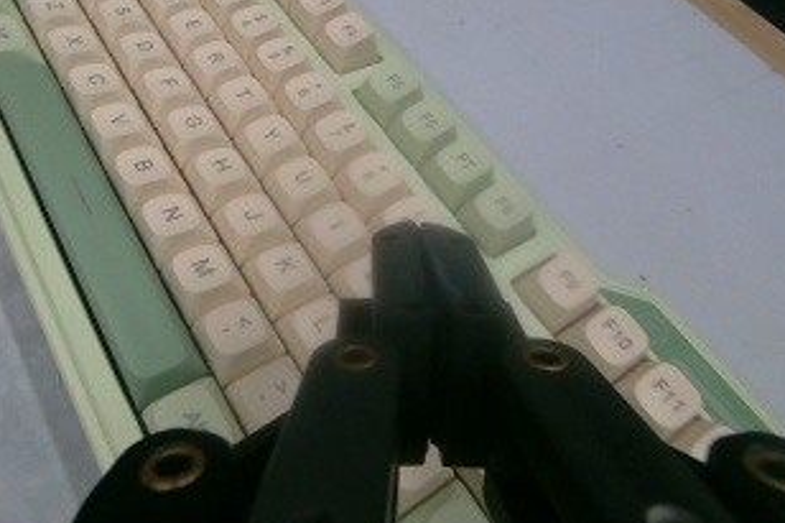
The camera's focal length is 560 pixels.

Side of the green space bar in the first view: left.
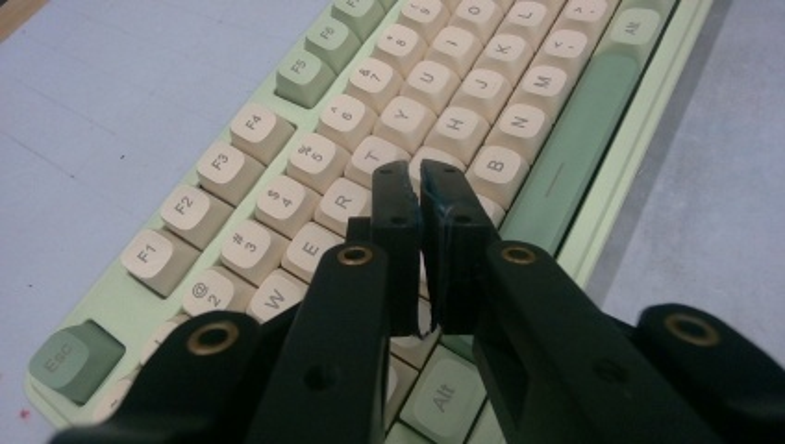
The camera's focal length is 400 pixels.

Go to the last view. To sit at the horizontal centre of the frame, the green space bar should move left.
